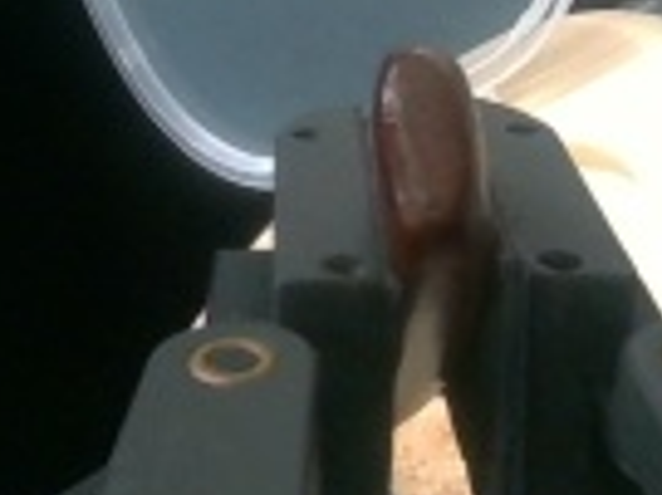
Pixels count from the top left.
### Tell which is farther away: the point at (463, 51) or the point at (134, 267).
the point at (134, 267)

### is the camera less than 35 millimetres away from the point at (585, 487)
no

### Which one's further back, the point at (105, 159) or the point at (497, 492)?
the point at (105, 159)

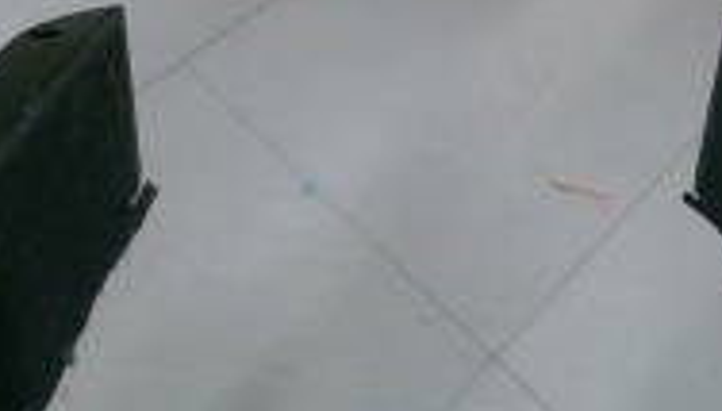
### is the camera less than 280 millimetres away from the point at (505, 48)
yes

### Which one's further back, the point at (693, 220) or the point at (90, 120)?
the point at (693, 220)

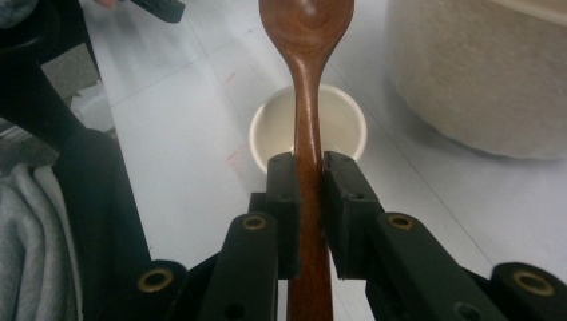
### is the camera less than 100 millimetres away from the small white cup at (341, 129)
no

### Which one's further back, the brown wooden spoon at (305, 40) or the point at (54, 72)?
the point at (54, 72)

